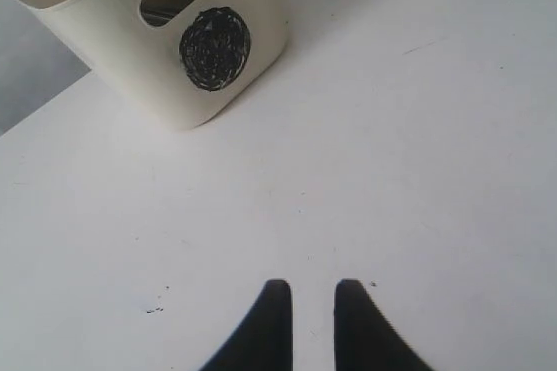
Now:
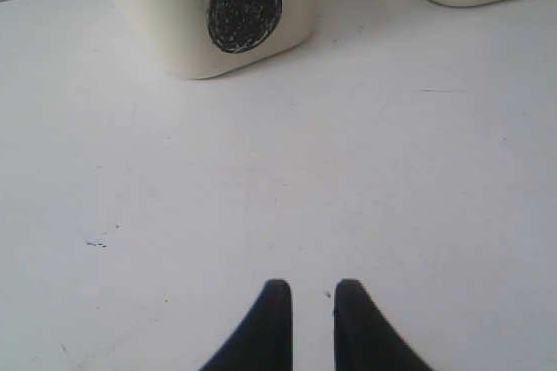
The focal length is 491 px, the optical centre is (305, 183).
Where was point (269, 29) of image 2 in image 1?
[245, 54]
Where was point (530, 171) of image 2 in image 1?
[535, 91]
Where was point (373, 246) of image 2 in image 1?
[400, 223]
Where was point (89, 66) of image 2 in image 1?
[105, 150]
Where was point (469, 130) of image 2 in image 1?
[463, 74]
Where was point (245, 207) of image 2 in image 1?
[273, 228]
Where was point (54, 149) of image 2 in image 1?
[96, 236]
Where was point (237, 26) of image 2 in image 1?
[214, 63]
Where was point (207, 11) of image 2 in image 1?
[181, 61]
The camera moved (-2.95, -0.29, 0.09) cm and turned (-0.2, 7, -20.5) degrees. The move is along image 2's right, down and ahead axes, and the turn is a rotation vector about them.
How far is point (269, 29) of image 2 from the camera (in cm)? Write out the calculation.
Match in image 1: (245, 54)
Lens distortion: small
Corrected for the turn = (245, 54) rotated by (0.2, -7, 20.5) degrees = (235, 26)
Parallax in x = 235 − 269 = -34 px
Pixels from centre = 235 − 305 = -70 px
Depth = (focal length × move right − pixels from centre × move ahead) ÷ parallax = (491 × (-2.95) − (-70) × 0.09) ÷ (-34) = (-1448.45 − (-6.3)) ÷ (-34) = -1442.15 ÷ (-34) = 42.4 cm
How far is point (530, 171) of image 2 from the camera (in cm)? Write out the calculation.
Match in image 1: (535, 91)
Lens distortion: small
Corrected for the turn = (535, 91) rotated by (0.2, -7, 20.5) degrees = (483, 166)
Parallax in x = 483 − 530 = -47 px
Pixels from centre = 483 − 305 = 178 px
Depth = (focal length × move right − pixels from centre × move ahead) ÷ parallax = (491 × (-2.95) − 178 × 0.09) ÷ (-47) = (-1448.45 − 16.02) ÷ (-47) = -1464.47 ÷ (-47) = 31.2 cm
